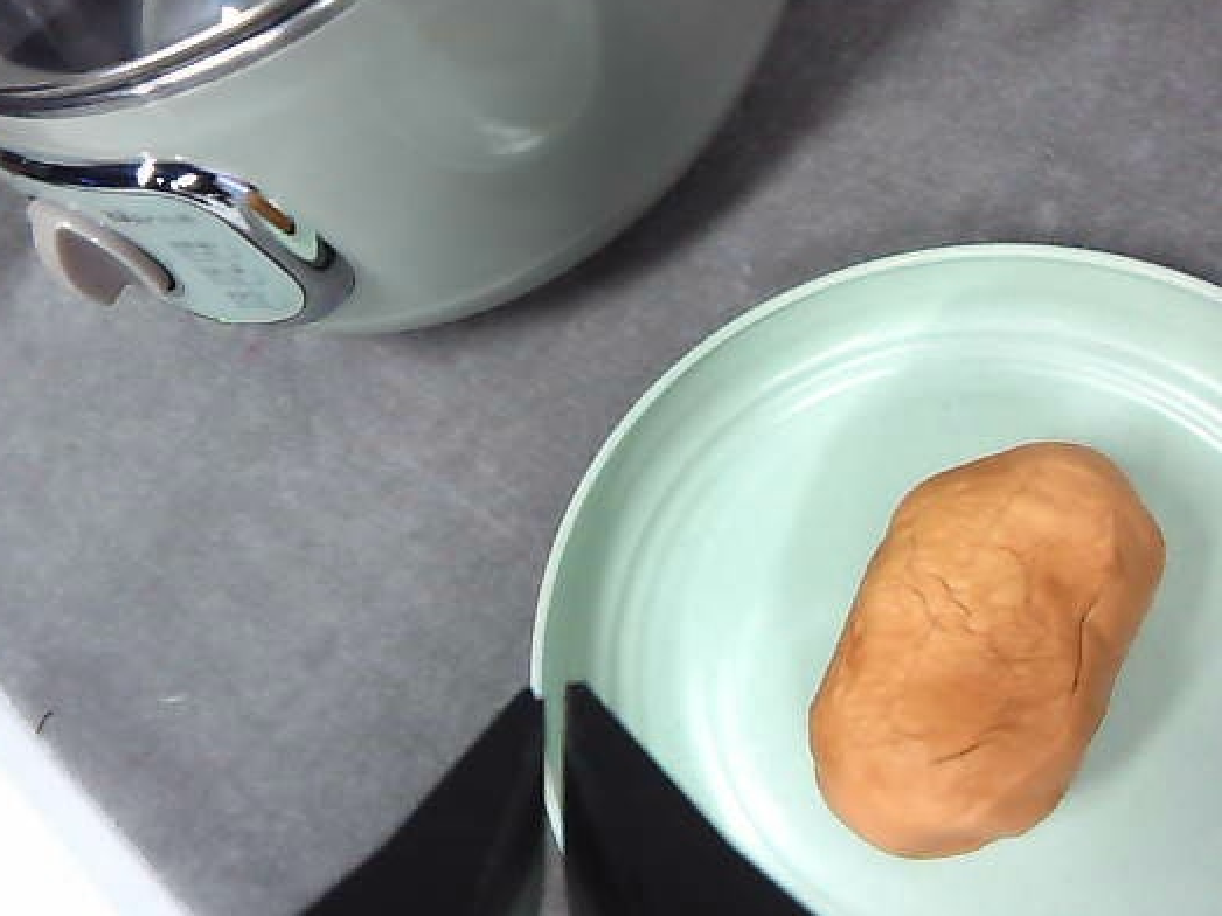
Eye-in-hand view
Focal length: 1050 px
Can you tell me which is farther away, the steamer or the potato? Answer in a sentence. Out of the steamer and the potato, the one further from the camera is the steamer.
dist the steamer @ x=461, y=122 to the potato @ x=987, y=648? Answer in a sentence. The distance of the steamer from the potato is about 155 mm.
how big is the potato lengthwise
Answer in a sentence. Measured along its longest side, the potato is about 88 mm.
